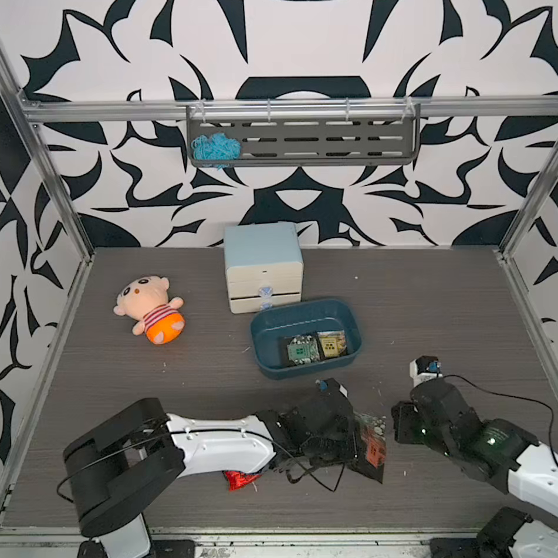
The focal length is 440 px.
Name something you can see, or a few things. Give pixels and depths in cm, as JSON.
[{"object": "teal plastic storage box", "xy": [314, 334], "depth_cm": 104.2}, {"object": "pink plush doll", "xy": [147, 300], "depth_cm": 102.0}, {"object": "blue scrunchie bundle", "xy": [219, 145], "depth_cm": 92.5}, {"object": "white blue drawer cabinet", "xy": [264, 261], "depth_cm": 98.6}]
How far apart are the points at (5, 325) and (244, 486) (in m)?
0.587
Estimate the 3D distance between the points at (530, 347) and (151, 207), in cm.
99.6
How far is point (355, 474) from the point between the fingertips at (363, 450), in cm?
5.7
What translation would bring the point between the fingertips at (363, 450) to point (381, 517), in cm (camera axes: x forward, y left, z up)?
-2.7, -2.8, -11.2
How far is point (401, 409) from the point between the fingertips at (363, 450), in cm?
14.2
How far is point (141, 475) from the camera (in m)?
0.450
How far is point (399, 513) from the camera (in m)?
0.811
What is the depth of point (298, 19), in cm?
82.4
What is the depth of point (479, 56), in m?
0.882
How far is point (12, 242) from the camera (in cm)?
95.0
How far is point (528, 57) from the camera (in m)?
0.880
